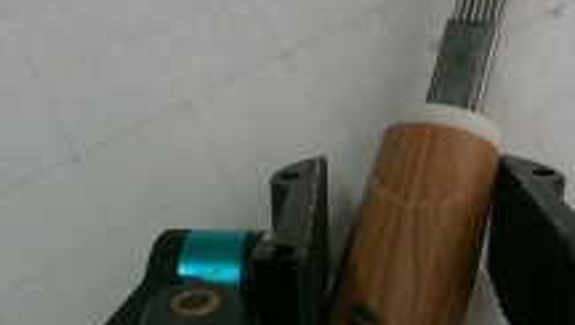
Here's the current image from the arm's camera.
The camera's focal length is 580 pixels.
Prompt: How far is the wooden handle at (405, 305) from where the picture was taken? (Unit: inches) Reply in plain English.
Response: The wooden handle at (405, 305) is at a depth of 3.0 in.

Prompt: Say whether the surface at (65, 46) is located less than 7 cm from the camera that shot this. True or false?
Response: False

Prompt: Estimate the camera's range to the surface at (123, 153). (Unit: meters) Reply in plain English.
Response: Looking through the camera, the surface at (123, 153) is about 0.121 m away.

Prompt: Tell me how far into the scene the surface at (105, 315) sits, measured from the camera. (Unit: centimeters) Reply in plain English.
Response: From the viewpoint of this photo, the surface at (105, 315) is 10.9 cm away.

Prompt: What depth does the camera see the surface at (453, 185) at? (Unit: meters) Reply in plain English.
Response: The depth of the surface at (453, 185) is 0.081 m.

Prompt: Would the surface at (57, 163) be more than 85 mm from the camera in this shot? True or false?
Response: True

